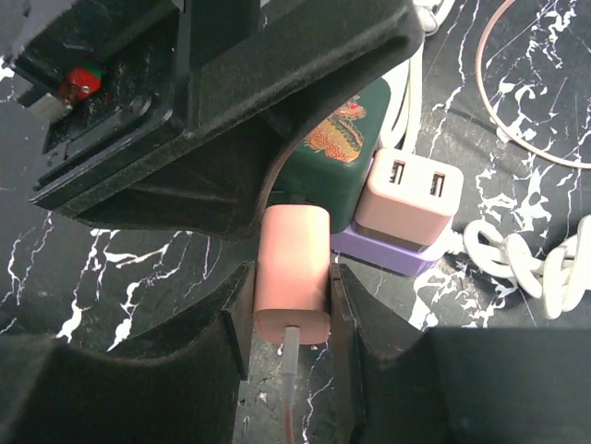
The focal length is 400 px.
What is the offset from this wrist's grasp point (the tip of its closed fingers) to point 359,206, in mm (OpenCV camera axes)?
(30, -26, 33)

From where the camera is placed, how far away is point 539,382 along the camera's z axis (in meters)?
0.03

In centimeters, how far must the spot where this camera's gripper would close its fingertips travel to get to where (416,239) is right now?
7.0

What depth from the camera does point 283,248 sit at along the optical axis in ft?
0.46

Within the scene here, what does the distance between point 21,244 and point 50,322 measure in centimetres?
5.5

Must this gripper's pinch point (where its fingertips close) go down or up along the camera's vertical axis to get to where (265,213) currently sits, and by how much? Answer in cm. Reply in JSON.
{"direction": "up", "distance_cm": 2.2}

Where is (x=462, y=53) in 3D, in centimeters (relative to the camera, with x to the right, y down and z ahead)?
(10.9, -11.0, 25.7)

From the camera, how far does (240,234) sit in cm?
15.8

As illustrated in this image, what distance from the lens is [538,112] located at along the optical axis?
0.815ft

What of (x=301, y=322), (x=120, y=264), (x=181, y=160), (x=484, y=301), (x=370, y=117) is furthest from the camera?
(x=120, y=264)

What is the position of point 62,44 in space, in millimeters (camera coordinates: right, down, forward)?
(-55, -42, 97)

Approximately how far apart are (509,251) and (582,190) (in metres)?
0.07

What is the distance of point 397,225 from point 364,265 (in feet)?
0.23

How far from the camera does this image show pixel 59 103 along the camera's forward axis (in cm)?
10.5

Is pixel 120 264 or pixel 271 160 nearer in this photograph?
pixel 271 160

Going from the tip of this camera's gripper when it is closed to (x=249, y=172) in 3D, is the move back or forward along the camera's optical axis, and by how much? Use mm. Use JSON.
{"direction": "back", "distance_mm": 23}

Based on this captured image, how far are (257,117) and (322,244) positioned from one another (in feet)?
0.18

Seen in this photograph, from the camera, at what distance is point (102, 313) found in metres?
0.26

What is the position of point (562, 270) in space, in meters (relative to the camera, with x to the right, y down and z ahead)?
(0.145, 0.026, 0.208)

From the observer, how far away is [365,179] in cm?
17.0

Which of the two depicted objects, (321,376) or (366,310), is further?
(321,376)

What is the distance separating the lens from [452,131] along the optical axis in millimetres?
252

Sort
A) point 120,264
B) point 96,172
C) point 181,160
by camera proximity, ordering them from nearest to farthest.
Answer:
point 96,172
point 181,160
point 120,264

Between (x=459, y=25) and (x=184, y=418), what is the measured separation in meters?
0.28

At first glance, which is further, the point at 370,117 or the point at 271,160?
the point at 370,117

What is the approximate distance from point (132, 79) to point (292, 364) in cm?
10.0

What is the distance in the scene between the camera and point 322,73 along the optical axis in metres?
0.07
